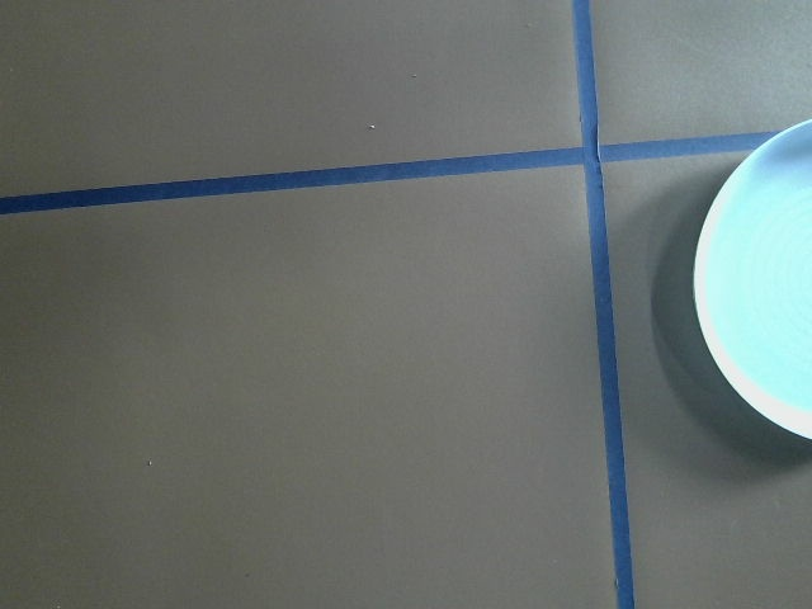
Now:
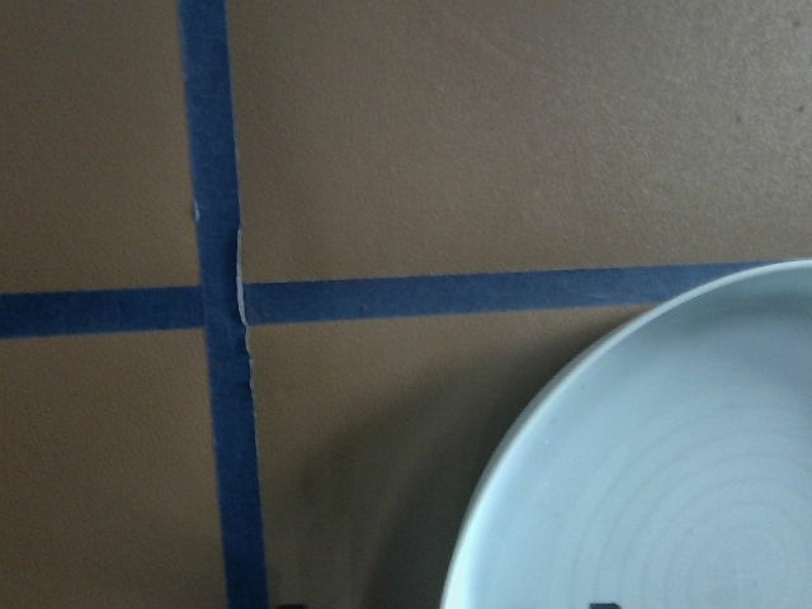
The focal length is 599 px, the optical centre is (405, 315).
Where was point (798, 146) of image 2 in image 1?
out of view
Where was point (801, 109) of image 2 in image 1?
out of view
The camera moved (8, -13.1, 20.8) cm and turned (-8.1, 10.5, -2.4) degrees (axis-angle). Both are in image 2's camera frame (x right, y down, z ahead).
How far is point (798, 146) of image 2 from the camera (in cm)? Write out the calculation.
In image 1: out of view, so can't triangulate
Depth ≈ 16.5 cm
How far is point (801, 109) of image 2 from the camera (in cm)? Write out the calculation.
In image 1: out of view, so can't triangulate
Depth ≈ 16.4 cm
